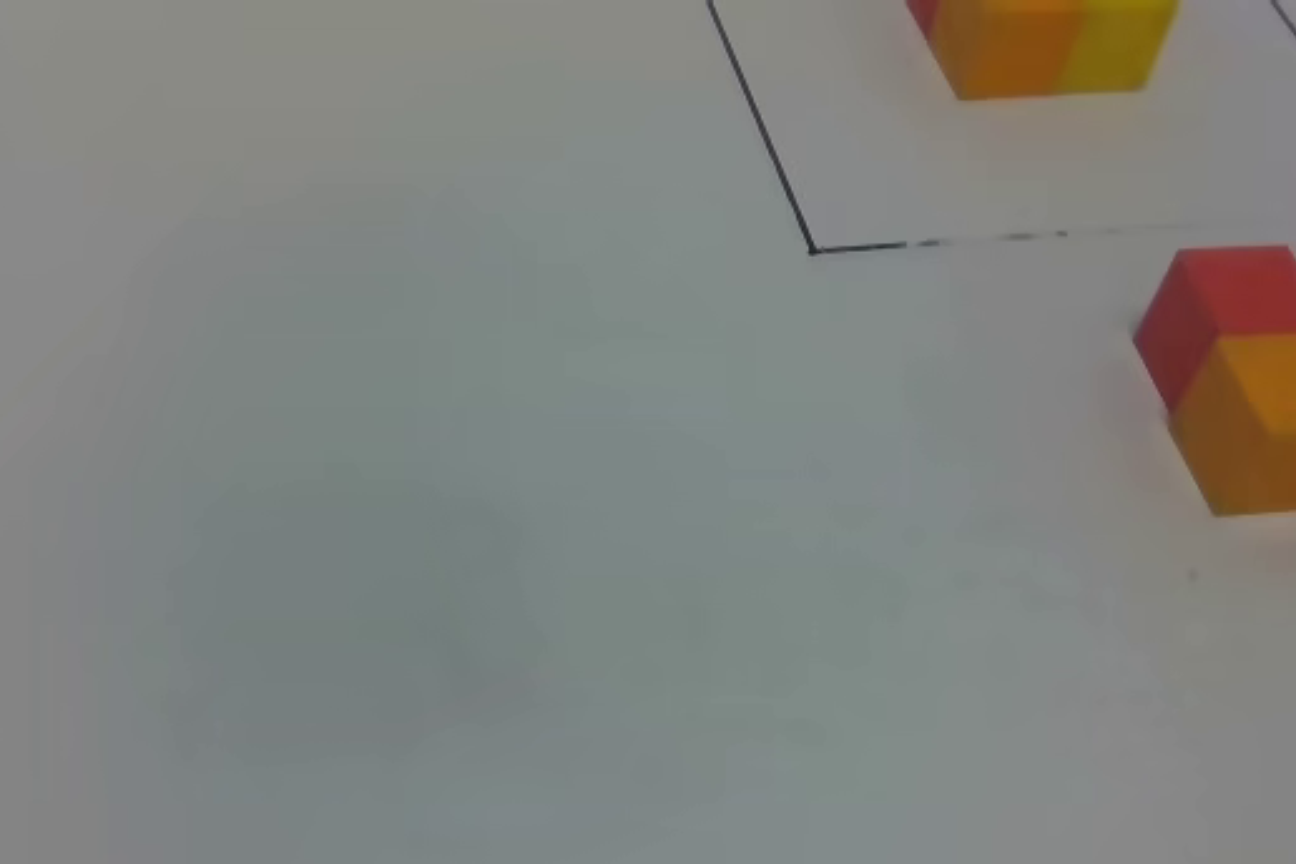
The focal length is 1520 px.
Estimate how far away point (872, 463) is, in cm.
48.4
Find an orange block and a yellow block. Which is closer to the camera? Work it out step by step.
Orange block: at (1272, 420), depth: about 45.4 cm
Yellow block: at (1113, 64), depth: about 59.7 cm
Compare the depths: 45.4 < 59.7
Closer: orange block
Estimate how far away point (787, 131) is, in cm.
58.4
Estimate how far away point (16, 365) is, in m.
0.485
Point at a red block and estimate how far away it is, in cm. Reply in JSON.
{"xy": [1221, 290], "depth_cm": 48.4}
